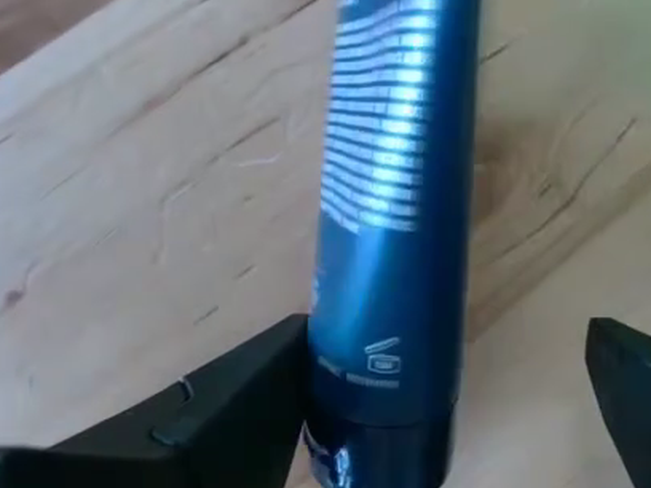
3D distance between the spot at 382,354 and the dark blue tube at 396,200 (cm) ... 2.6
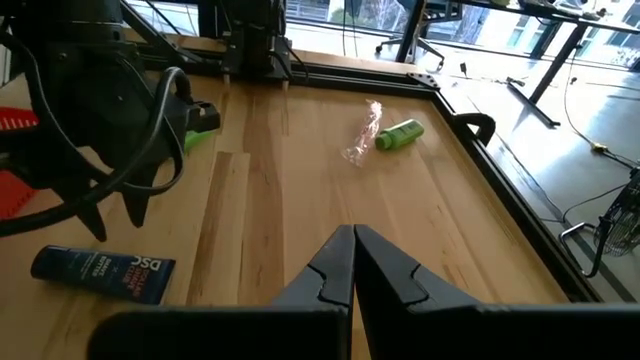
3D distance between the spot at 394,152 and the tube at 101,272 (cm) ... 40.9
